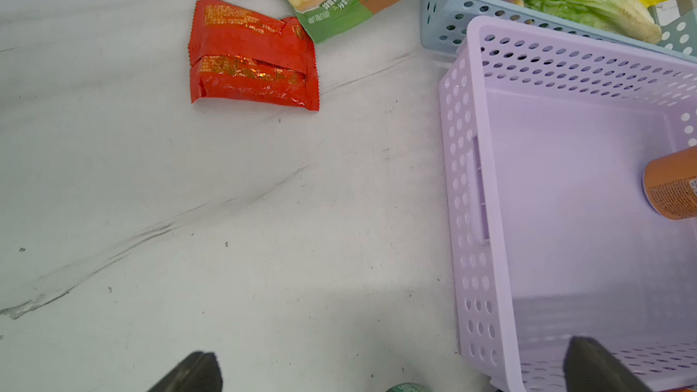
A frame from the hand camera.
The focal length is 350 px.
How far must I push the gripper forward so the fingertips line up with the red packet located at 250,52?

Around 0.21 meters to go.

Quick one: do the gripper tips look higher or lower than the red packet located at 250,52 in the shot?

In the shot, the gripper tips appear lower than the red packet located at 250,52.

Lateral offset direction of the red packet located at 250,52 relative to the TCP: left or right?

Pretty sure it's left.

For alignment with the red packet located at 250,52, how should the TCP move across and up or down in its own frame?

It's 0.09 meters left and 0.04 meters up in the gripper's frame.

